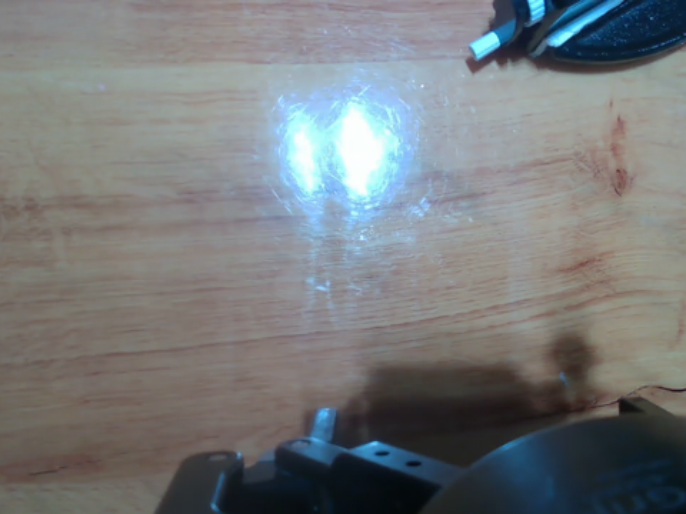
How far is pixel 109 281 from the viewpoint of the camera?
1.422 ft

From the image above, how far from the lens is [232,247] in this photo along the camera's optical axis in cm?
43.0

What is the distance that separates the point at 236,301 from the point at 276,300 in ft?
0.087

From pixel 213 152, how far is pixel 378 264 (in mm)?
131

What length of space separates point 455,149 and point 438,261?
0.246ft

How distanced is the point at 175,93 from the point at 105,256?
0.117 m

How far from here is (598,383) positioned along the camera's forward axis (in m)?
0.423

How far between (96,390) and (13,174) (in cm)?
15.2

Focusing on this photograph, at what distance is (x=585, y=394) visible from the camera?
42.3 centimetres

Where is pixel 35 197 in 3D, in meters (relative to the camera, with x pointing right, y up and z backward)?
(-0.203, 0.039, -0.434)

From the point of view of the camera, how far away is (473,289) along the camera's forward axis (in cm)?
42.5

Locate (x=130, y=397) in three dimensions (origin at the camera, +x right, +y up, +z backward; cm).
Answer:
(-14.1, -9.3, -43.4)

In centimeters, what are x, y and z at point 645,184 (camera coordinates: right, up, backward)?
(19.8, 4.7, -41.9)

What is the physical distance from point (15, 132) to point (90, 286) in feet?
0.369

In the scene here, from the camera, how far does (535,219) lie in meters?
0.422

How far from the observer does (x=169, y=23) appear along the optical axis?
428mm

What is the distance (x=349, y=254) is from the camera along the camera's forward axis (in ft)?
1.402

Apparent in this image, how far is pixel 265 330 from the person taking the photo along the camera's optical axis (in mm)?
430
